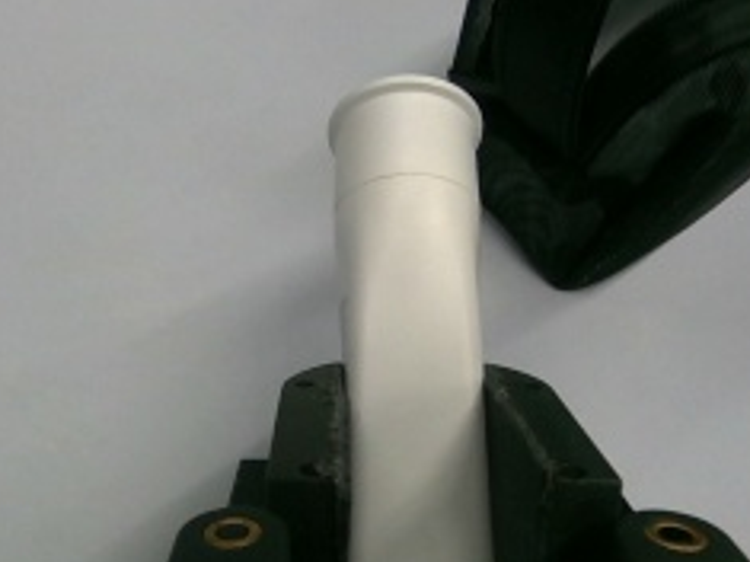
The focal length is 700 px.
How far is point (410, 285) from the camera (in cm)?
10.3
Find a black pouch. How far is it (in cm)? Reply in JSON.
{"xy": [662, 122], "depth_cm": 13.1}
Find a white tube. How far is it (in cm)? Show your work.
Location: (410, 362)
Opposite edges: (348, 378), (479, 373)
Span in pixels = √((479 − 348)² + (378 − 373)²) = 131 px
True span ≈ 1.9 cm
Distance from the camera = focal length × true span / span in pixels = 700 × 1.9 / 131 = 10.2 cm
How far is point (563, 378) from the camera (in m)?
0.158
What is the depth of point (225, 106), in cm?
19.2
